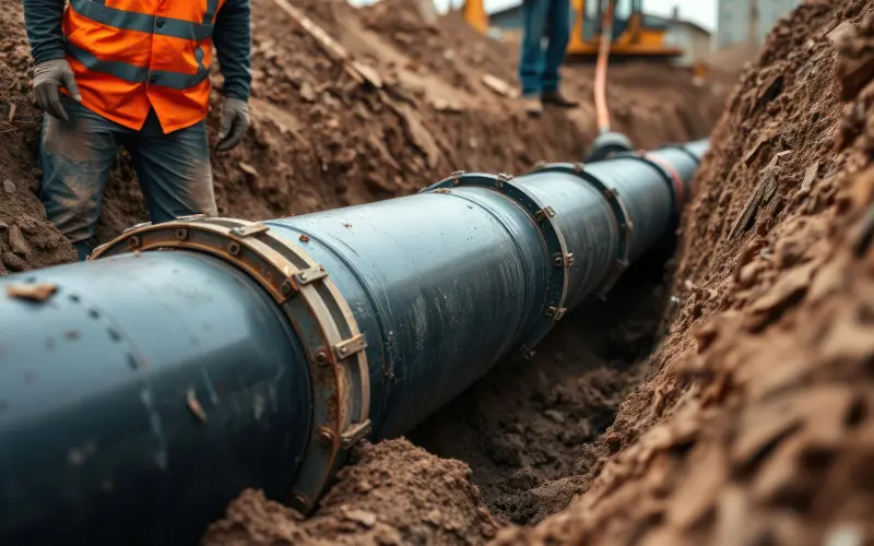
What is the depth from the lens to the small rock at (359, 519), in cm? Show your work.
Edge pixels: (343, 510), (375, 523)
Real span across the line of sight: about 8.2 cm
Span in the image = sqrt((375 - 343)^2 + (523 - 510)^2) = 35 px
Focal length: about 710 px
Distance from the camera = focal length * real span / span in the image = 710 * 8.2 / 35 = 166.3 cm
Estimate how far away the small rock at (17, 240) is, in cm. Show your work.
Edge pixels: (9, 225), (25, 257)
Real span across the line of sight: about 13.5 cm
Span in the image = sqrt((25 - 9)^2 + (257 - 225)^2) = 36 px
Distance from the camera = focal length * real span / span in the image = 710 * 13.5 / 36 = 266.2 cm
